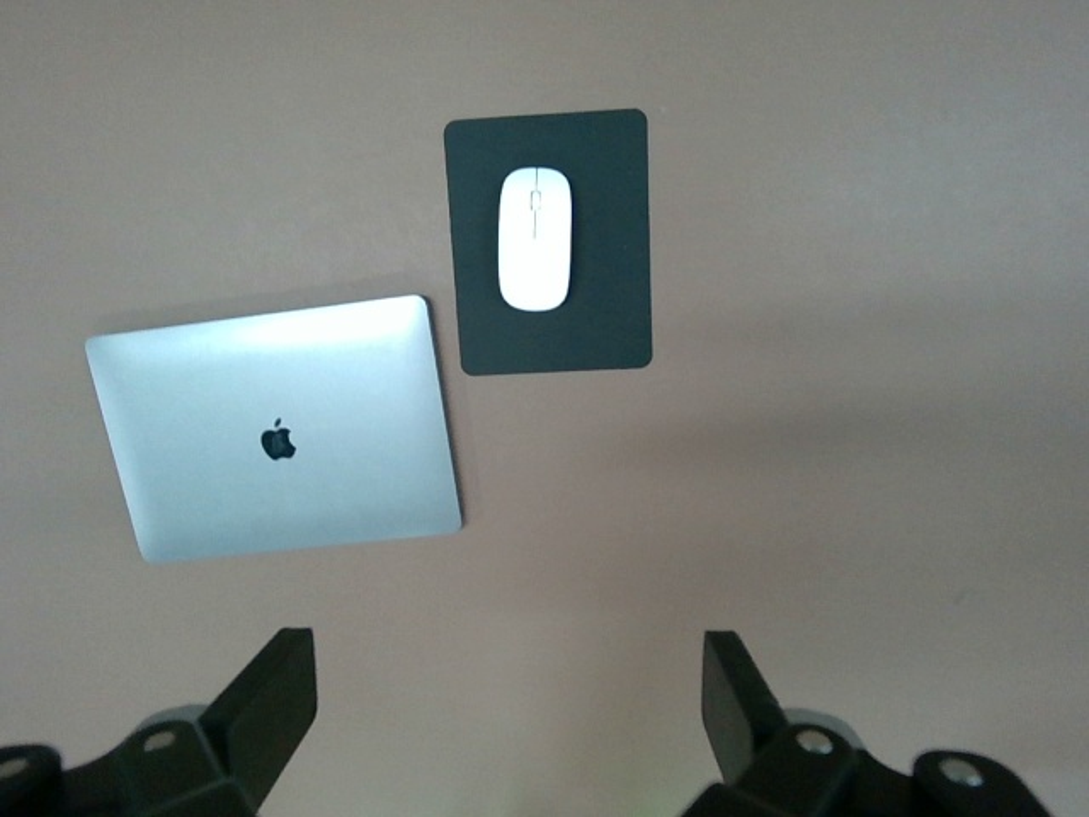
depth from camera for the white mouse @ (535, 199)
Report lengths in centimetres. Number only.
51.8
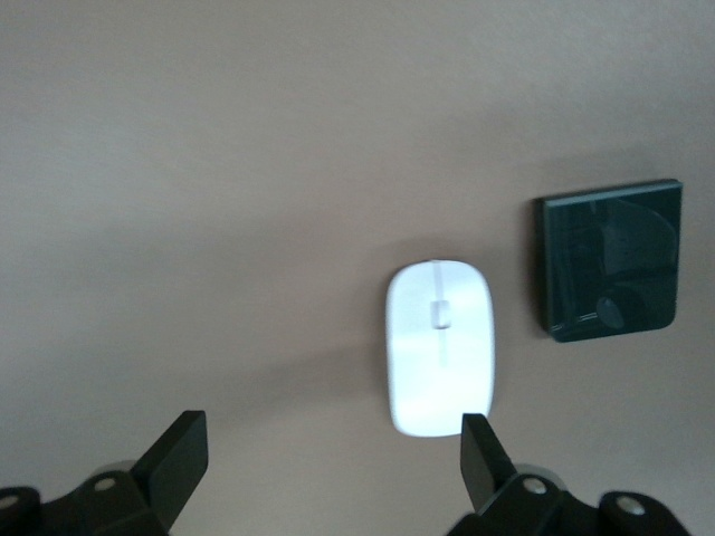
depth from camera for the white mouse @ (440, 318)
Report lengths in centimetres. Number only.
22.8
